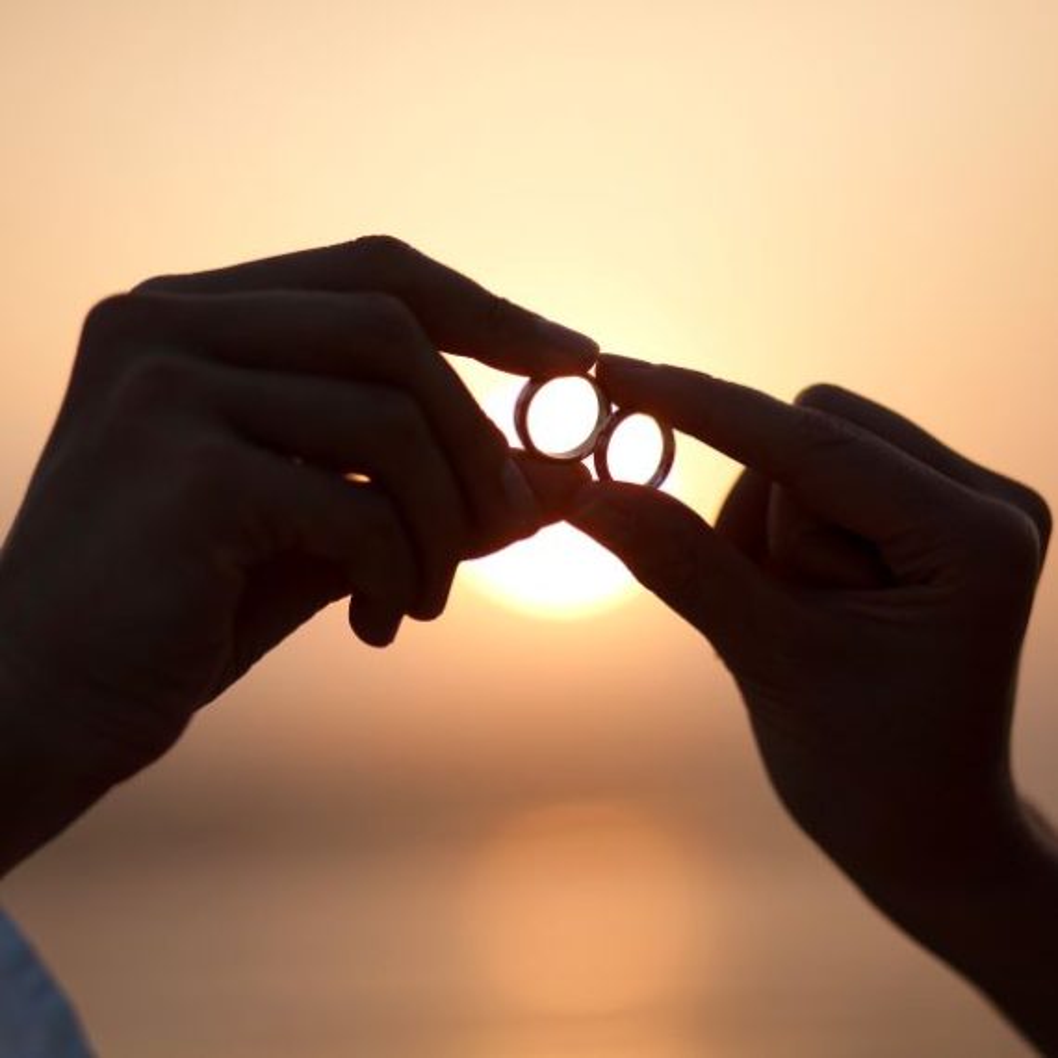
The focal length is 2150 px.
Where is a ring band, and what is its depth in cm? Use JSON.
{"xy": [574, 450], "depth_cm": 47.6}
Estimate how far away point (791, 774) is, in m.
0.49
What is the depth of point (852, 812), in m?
0.48
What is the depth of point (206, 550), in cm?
39.1
